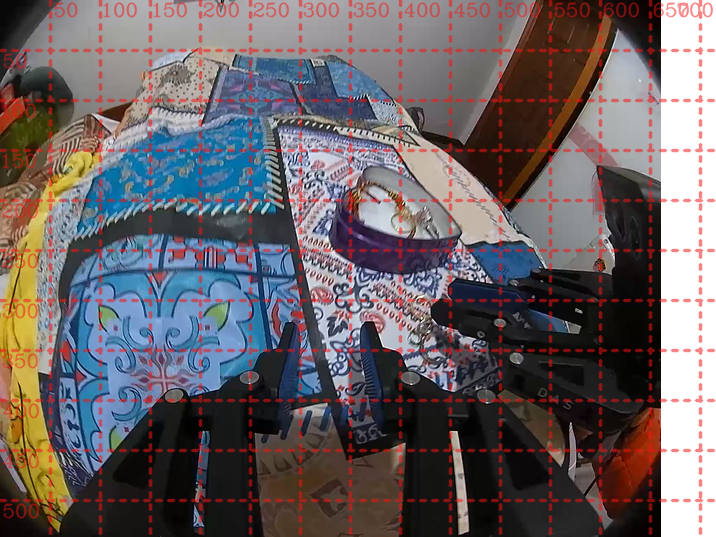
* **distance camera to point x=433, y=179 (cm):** 31.9
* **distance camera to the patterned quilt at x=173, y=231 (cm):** 15.5
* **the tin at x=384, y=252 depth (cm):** 16.8
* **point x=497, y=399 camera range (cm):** 6.1
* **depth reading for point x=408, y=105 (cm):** 156.2
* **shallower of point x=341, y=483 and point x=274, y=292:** point x=341, y=483
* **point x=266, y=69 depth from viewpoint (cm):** 57.6
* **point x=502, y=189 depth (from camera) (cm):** 156.6
